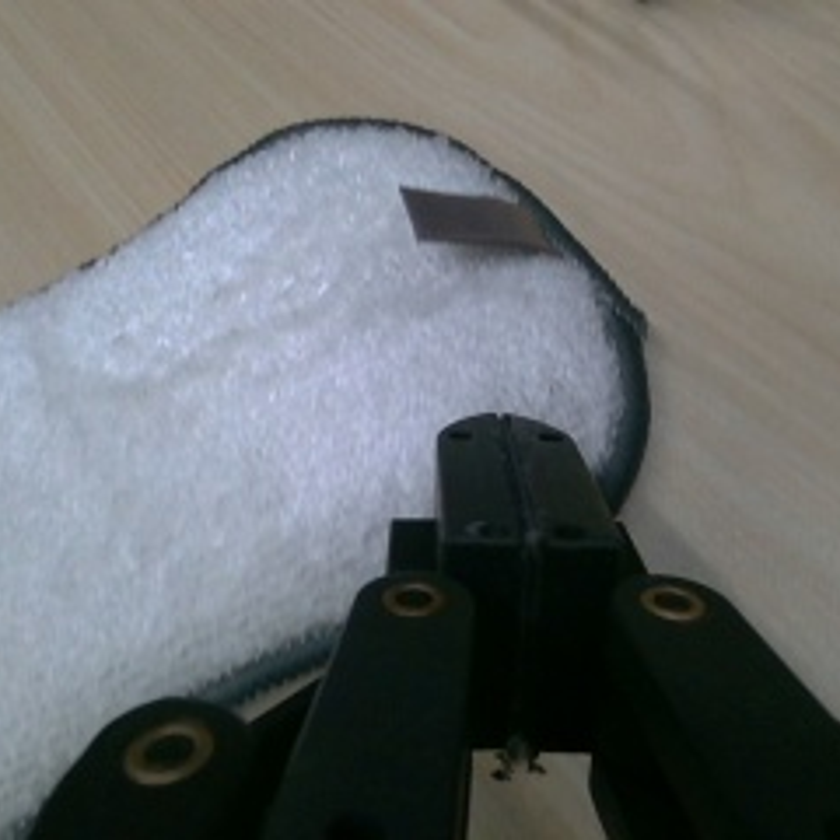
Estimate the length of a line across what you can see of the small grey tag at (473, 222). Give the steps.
Actual size ≈ 2.8 cm
Edges: (408, 215), (554, 232)
Apparent size = sqrt((554 - 408)^2 + (232 - 215)^2) = 147 px
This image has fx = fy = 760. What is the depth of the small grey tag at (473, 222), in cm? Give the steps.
Distance = focal length * actual size / apparent size = 760 * 2.8 / 147 = 14.5 cm
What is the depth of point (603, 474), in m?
0.126
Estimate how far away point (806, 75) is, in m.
0.156
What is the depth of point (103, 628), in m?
0.124
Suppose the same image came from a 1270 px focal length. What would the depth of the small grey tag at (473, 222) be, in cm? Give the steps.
Distance = focal length * actual size / apparent size = 1270 * 2.8 / 147 = 24.2 cm
